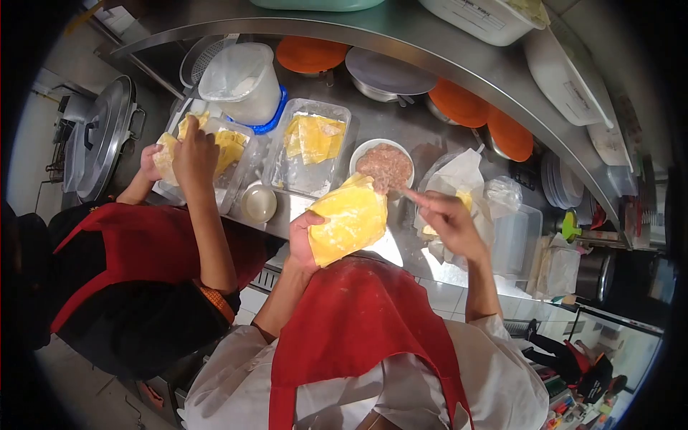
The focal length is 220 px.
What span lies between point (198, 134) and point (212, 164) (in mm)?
59

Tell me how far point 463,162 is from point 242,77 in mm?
575

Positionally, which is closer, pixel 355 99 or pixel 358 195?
pixel 358 195

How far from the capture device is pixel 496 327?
28.2 centimetres

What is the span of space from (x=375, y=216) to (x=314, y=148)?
280mm

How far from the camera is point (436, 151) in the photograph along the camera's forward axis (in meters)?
0.561

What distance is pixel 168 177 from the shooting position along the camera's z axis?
1.162ft

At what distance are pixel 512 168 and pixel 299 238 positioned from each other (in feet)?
2.317

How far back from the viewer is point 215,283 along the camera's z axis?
1.024 feet

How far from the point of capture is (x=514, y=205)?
424mm

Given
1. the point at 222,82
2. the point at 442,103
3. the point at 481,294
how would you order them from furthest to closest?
the point at 442,103, the point at 222,82, the point at 481,294

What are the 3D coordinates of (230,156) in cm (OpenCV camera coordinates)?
(-30.6, -15.9, 51.2)

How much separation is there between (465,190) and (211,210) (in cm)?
54.5

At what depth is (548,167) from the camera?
1.722 feet

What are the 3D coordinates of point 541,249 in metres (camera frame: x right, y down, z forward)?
(0.683, 0.114, 0.539)

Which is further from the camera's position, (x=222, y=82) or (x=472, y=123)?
(x=472, y=123)

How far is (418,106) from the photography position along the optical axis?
0.615 meters

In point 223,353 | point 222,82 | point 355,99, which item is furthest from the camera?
point 355,99

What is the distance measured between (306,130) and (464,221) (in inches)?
17.13

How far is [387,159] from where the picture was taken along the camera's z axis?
49.5cm

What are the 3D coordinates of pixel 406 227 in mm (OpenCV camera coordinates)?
(155, 28, 557)

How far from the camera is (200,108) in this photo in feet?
1.657
